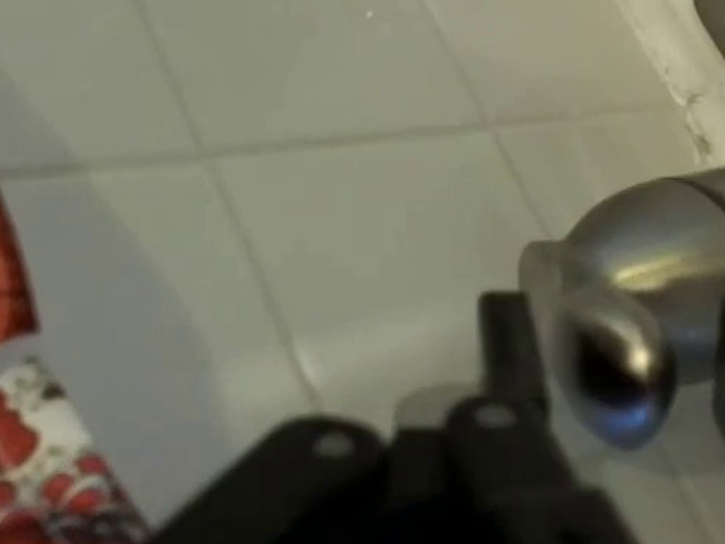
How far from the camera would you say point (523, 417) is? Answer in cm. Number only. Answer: 12.7
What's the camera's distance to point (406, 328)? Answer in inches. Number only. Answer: 11.7
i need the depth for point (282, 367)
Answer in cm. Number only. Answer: 27.1
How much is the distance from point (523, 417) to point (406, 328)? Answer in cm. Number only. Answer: 17.1
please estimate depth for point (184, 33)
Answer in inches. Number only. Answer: 12.2
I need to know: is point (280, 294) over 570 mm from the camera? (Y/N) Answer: N
